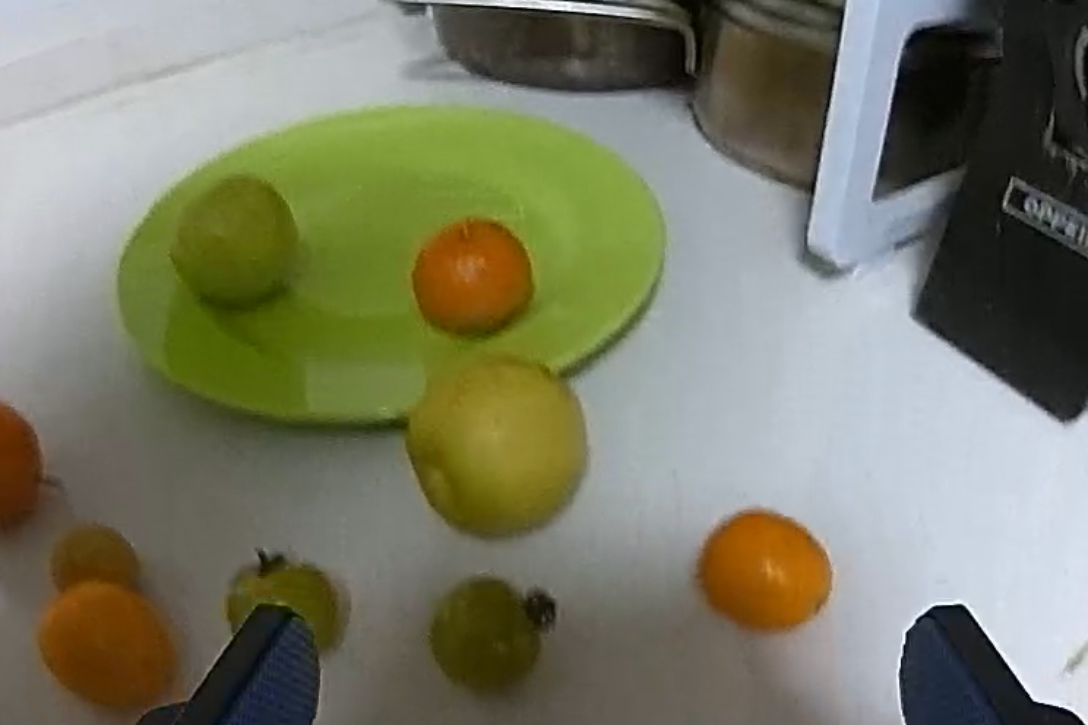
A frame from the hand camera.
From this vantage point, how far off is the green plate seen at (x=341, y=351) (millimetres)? The depth is 314 millimetres.
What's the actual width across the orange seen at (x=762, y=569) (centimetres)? Something like 3.5 centimetres.
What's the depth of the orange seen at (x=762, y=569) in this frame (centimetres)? I'd say 22.8 centimetres.
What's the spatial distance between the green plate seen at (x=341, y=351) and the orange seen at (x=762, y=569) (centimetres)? About 17.1 centimetres.
